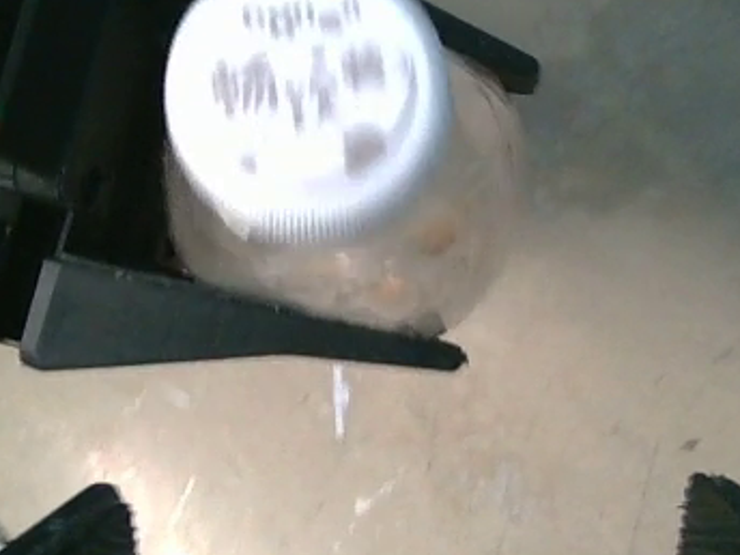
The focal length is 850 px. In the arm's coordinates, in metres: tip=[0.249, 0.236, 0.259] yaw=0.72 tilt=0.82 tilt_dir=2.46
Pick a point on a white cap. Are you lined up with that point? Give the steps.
White cap: at (310, 93)
Going straight down, the gripper lands at: (530, 522)
Gap right in the picture: about -0.004 m
Gap up in the picture: about 0.039 m
Picture right, in the arm's axes = (cos(yaw), sin(yaw)) = (cos(0.72), sin(0.72)) = (0.752, 0.659)
Picture up, in the arm's axes = (-sin(yaw), cos(yaw)) = (-0.659, 0.752)
Move = gap right * picture right + gap up * picture up = -0.004 * (0.752, 0.659) + 0.039 * (-0.659, 0.752) = (-0.029, 0.027) m
Goal = tip + move = (0.249, 0.236) + (-0.029, 0.027) = (0.220, 0.263) m
Length of the move = sqrt((-0.029)^2 + 0.027^2) = 0.040 m
Lined up (within 0.02 m)? 0.040 >= 0.02, so no
